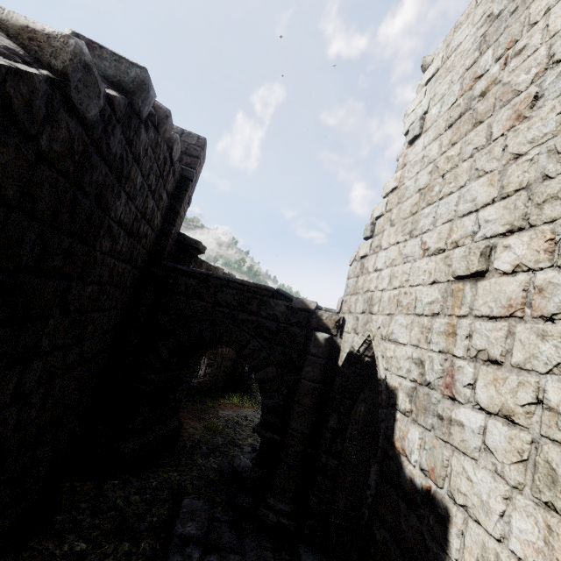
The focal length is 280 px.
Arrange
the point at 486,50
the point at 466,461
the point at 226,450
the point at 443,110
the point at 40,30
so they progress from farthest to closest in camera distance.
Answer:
the point at 226,450
the point at 443,110
the point at 486,50
the point at 466,461
the point at 40,30

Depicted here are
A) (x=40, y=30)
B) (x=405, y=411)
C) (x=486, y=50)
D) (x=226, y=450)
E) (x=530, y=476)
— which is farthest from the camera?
(x=226, y=450)

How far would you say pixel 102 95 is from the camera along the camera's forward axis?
2688 millimetres

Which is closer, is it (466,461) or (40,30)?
(40,30)

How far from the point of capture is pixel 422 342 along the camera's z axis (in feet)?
11.3

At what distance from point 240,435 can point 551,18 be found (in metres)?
12.5

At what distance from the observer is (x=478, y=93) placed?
149 inches

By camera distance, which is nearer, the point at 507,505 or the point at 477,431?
the point at 507,505

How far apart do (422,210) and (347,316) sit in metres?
2.71

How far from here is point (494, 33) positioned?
378 centimetres

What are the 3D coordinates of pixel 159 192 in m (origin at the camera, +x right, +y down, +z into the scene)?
(-2.60, -1.90, 6.05)

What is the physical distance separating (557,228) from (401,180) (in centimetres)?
346

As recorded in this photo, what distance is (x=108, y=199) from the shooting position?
3.70 meters

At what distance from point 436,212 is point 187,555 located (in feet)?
21.0

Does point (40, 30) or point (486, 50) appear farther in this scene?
point (486, 50)

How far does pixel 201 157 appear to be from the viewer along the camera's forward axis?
26.0ft

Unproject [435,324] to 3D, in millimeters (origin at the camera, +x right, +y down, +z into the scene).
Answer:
(1837, 526, 3330)

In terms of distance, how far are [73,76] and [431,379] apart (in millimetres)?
4391

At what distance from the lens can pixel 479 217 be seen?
3.12 m

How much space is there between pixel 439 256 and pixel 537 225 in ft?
3.98

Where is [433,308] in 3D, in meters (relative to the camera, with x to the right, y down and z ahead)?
(1.88, 0.34, 3.44)

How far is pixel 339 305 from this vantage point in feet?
22.0

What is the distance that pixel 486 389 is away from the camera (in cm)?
246
